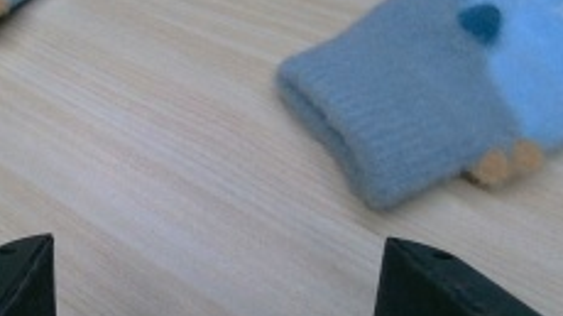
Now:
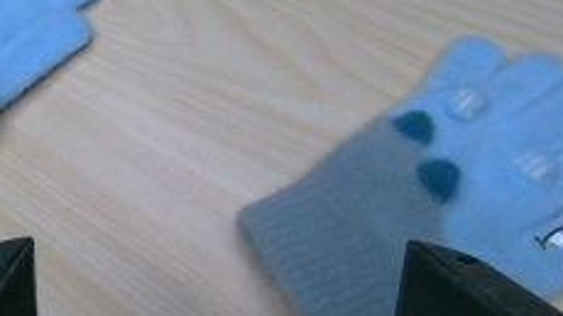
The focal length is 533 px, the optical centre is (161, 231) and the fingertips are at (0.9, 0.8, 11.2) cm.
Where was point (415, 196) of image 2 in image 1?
[457, 41]
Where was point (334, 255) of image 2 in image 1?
[382, 90]
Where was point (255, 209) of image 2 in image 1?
[297, 57]
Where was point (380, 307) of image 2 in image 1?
[435, 132]
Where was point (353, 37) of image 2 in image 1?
out of view
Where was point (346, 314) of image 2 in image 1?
[401, 139]
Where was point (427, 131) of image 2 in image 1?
out of view
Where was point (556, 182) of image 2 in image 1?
out of view
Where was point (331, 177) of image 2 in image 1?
[371, 30]
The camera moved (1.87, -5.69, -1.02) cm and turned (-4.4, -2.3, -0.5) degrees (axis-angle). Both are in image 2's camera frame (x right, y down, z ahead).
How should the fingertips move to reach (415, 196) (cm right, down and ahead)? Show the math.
In image 1: (457, 41)
Lens distortion: small
Without the rotation = (457, 41) rotated by (4.4, 2.3, 0.5) degrees = (498, -9)
Disparity in y = -9 − 196 = -205 px
Pixels from centre = -9 − 231 = -240 px
Depth = (focal length × move down − pixels from centre × move ahead) / disparity = (533 × (-5.69) − (-240) × (-1.02)) / (-205) = (-3032.77 − 244.8) / (-205) = -3277.57 / (-205) = 16.0 cm
Right of the camera = (x − centre x) × depth / focal length = (415 − 161) × 16.0 / 533 = 7.6 cm
Down from the camera = (y − centre y) × depth / focal length = (196 − 231) × 16.0 / 533 = -1.1 cm
From the fingertips = (right, down, depth) − fingertips = (7.6, -1.1, 16.0) − (0.9, 0.8, 11.2) = (6.7, -1.9, 4.8) cm
Between the fingers? no
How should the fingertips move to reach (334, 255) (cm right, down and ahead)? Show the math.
In image 1: (382, 90)
Lens distortion: small
Without the rotation = (382, 90) rotated by (4.4, 2.3, 0.5) degrees = (415, 44)
Disparity in y = 44 − 255 = -211 px
Pixels from centre = 44 − 231 = -187 px
Depth = (focal length × move down − pixels from centre × move ahead) / disparity = (533 × (-5.69) − (-187) × (-1.02)) / (-211) = (-3032.77 − 190.74) / (-211) = -3223.51 / (-211) = 15.3 cm
Right of the camera = (x − centre x) × depth / focal length = (334 − 161) × 15.3 / 533 = 5.0 cm
Down from the camera = (y − centre y) × depth / focal length = (255 − 231) × 15.3 / 533 = 0.7 cm
From the fingertips = (right, down, depth) − fingertips = (5.0, 0.7, 15.3) − (0.9, 0.8, 11.2) = (4.1, -0.1, 4.1) cm
Between the fingers? no
